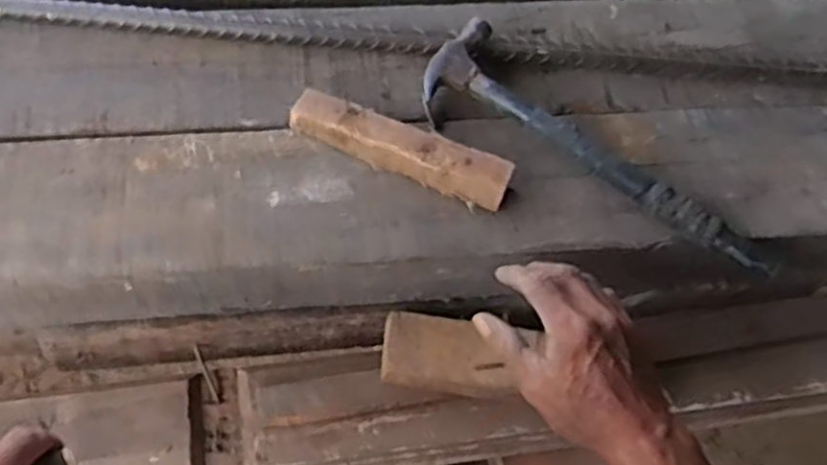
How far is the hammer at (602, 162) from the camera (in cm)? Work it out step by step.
Edges: (466, 24), (773, 275)
Physical span parallel to the image plane ~ 35.2 cm
Span in pixels = sqrt((773 - 466)**2 + (275 - 24)**2) = 397 px
Focal length ~ 750 px
Distance = focal length * physical span / span in pixels = 750 * 35.2 / 397 = 66.5 cm
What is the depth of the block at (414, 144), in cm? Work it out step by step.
Edges: (291, 109), (507, 189)
Physical span parallel to the image plane ~ 20.5 cm
Span in pixels = sqrt((507 - 291)**2 + (189 - 109)**2) = 230 px
Distance = focal length * physical span / span in pixels = 750 * 20.5 / 230 = 66.8 cm
